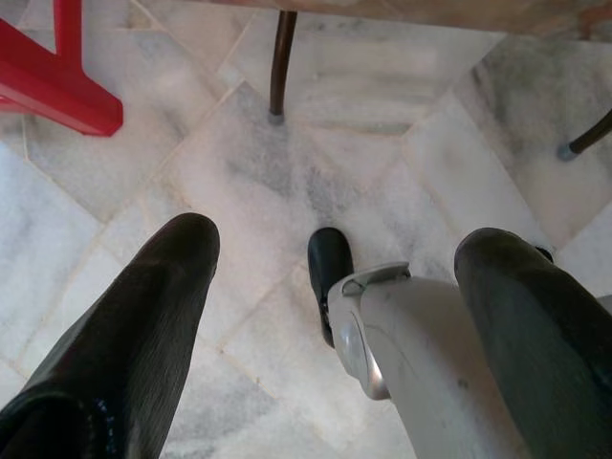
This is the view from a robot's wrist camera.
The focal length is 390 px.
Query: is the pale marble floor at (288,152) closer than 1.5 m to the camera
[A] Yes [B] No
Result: [A] Yes
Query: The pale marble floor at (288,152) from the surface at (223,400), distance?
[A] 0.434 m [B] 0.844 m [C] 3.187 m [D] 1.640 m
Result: [A] 0.434 m
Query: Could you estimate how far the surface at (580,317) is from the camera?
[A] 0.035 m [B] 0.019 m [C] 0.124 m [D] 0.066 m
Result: [D] 0.066 m
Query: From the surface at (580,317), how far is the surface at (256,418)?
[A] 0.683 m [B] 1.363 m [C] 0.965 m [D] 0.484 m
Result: [A] 0.683 m
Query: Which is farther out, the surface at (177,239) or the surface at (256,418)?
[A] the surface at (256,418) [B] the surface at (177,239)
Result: [A] the surface at (256,418)
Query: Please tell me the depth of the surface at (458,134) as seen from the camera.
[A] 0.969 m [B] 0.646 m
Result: [B] 0.646 m
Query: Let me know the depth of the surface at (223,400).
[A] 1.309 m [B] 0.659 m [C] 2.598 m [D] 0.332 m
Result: [B] 0.659 m
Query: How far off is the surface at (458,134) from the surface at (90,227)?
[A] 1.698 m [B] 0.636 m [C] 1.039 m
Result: [B] 0.636 m
